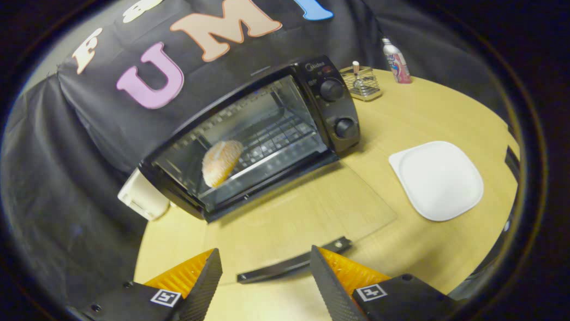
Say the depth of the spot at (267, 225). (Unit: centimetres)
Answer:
25.7
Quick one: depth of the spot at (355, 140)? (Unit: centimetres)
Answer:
28.3
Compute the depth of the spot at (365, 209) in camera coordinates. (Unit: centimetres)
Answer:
21.3
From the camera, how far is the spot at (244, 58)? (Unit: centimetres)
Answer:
56.3
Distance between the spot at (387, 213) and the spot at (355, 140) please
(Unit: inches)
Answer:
5.7
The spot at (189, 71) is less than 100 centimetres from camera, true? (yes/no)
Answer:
yes
